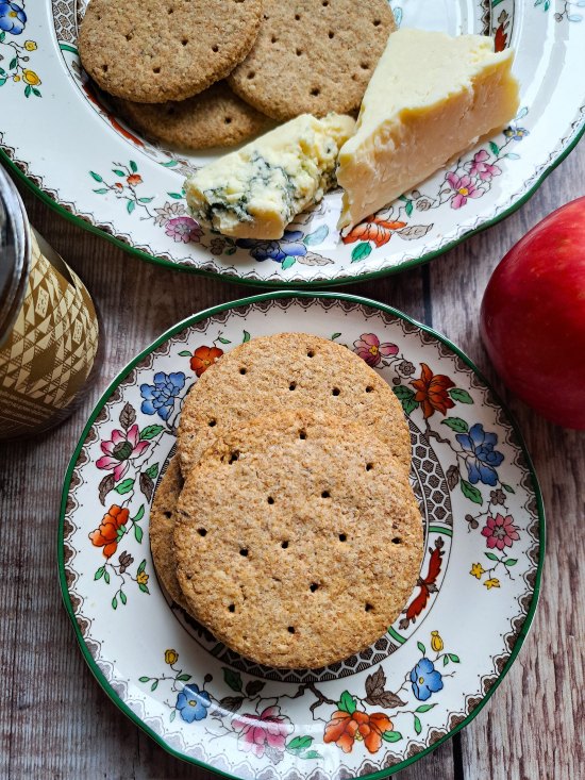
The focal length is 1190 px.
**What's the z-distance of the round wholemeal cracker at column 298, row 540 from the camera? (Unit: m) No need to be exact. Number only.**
0.35

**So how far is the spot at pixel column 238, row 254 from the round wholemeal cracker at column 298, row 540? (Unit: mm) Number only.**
93

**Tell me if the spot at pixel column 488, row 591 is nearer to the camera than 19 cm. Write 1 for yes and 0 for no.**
0

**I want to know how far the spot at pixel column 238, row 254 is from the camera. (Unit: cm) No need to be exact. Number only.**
38

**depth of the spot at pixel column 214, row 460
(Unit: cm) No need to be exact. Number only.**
35

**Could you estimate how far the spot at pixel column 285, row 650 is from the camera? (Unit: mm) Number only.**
346

